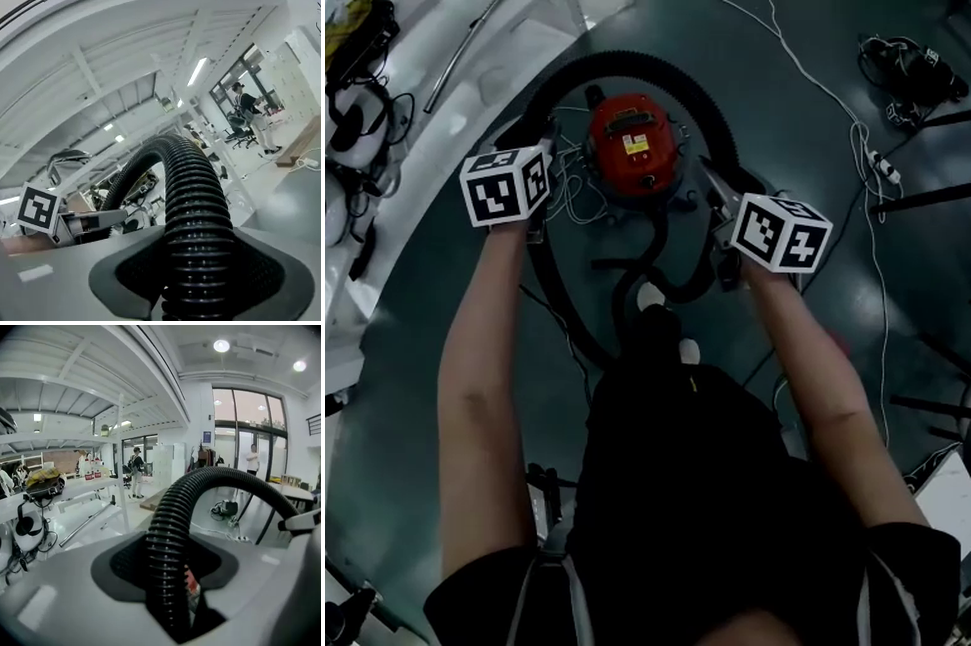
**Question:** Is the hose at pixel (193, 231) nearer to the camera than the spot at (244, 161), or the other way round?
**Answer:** hose at pixel (193, 231)

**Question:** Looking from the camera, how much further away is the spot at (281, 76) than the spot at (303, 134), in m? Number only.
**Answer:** 0.58

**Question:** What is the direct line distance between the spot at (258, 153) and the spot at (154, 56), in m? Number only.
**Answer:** 3.14

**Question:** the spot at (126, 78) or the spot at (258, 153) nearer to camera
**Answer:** spot at (126, 78)

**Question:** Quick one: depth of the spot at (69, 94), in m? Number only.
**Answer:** 2.30

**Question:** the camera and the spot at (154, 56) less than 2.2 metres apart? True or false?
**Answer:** true

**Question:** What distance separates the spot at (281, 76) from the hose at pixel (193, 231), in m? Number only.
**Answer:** 4.06

